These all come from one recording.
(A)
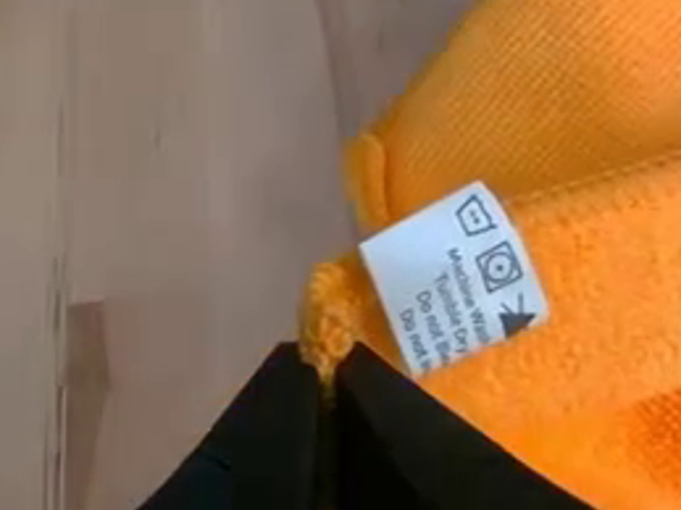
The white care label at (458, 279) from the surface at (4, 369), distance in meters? about 0.165 meters
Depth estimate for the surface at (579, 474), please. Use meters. about 0.145 meters
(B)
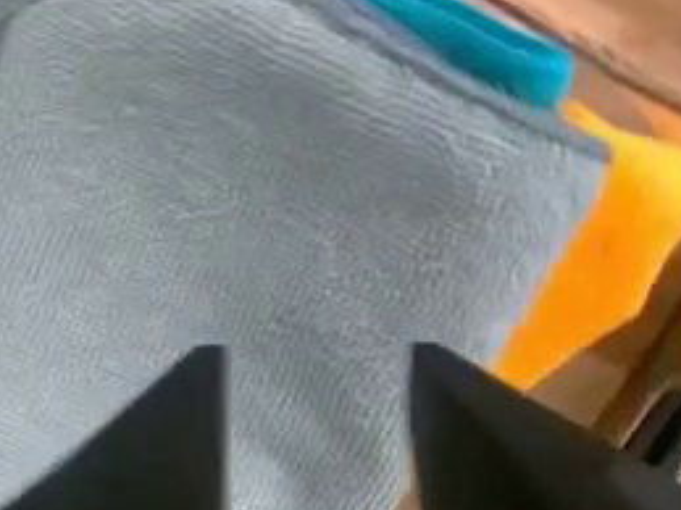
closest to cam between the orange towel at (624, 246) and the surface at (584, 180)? the surface at (584, 180)
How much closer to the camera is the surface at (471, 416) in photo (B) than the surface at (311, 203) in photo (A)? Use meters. 0.133 meters
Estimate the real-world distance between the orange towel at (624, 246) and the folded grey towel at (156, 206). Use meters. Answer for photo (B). about 0.112 meters
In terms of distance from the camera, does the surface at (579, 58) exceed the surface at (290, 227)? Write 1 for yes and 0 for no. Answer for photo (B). 1
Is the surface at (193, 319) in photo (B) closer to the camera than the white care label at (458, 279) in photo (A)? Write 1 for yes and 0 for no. 0
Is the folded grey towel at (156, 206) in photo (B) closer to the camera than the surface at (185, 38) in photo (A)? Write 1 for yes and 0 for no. 1
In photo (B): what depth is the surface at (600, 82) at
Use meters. about 0.285 meters
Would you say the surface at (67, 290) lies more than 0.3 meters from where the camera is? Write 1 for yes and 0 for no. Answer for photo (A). 0
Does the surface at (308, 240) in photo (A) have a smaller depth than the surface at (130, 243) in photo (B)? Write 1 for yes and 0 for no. 0
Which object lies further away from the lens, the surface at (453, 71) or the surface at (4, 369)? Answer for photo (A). the surface at (4, 369)
